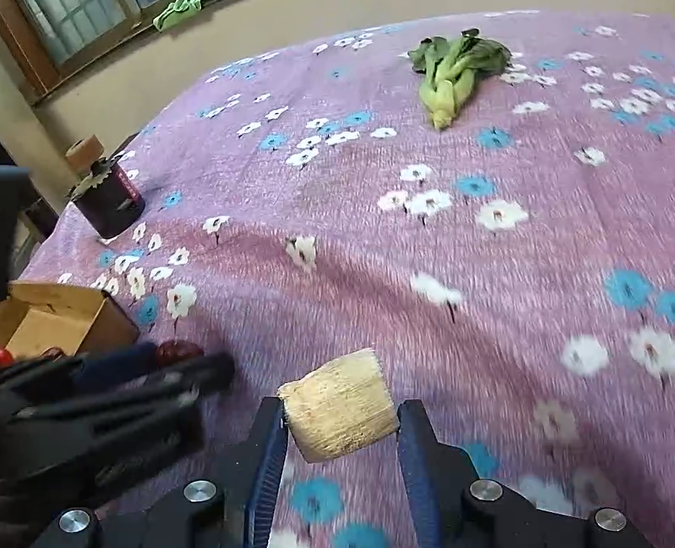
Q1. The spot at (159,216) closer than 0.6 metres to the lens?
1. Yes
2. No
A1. 1

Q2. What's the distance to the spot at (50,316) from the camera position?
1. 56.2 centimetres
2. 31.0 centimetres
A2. 2

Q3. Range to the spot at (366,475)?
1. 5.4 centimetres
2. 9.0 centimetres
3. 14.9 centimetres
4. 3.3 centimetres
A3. 3

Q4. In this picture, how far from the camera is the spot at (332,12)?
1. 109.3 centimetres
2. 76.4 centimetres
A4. 1

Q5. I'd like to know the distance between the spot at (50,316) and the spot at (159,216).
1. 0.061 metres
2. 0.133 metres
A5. 2

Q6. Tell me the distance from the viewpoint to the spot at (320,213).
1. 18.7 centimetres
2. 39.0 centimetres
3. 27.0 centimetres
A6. 3

